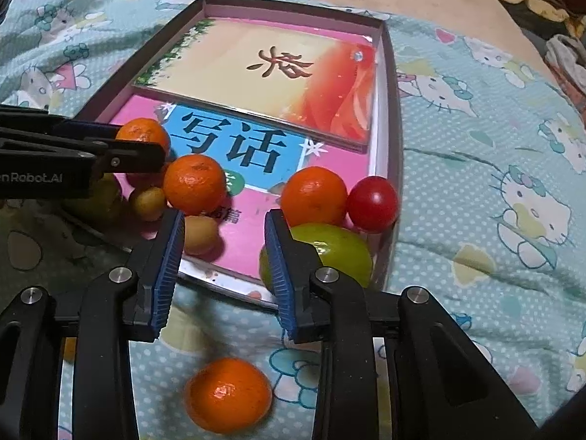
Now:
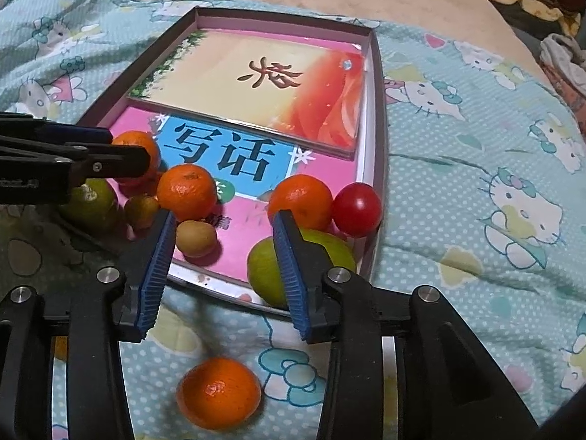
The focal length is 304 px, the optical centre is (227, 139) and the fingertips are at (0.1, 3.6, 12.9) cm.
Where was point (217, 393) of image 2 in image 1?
[226, 396]
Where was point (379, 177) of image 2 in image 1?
[394, 171]
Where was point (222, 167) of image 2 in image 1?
[232, 158]
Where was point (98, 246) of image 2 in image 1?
[102, 239]
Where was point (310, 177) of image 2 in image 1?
[324, 169]
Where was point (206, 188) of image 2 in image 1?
[216, 180]
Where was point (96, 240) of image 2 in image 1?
[99, 233]
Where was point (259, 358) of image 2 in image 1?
[269, 358]
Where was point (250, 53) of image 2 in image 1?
[259, 42]
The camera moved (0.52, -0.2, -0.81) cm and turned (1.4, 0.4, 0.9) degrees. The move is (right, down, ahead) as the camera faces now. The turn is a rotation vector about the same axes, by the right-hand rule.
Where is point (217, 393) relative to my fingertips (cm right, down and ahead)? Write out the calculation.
Match in image 1: (226, 396)
Lens distortion: too large to triangulate
Depth by eye ~ 9.7 cm
Right of the camera ~ -0.4 cm
Down from the camera ~ 11.0 cm
Offset = (right, down, depth) - fingertips = (-0.4, 11.0, 9.7) - (0.1, 3.6, 12.9) = (-0.5, 7.4, -3.2) cm
If I closed now, would that point be between the fingertips? no
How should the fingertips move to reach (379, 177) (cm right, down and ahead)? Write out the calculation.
Match in image 1: (394, 171)
Lens distortion: too large to triangulate
Depth by eye ~ 17.6 cm
Right of the camera ~ 9.7 cm
Down from the camera ~ 2.4 cm
Offset = (right, down, depth) - fingertips = (9.7, 2.4, 17.6) - (0.1, 3.6, 12.9) = (9.6, -1.2, 4.7) cm
If I closed now, would that point be between the fingertips? no
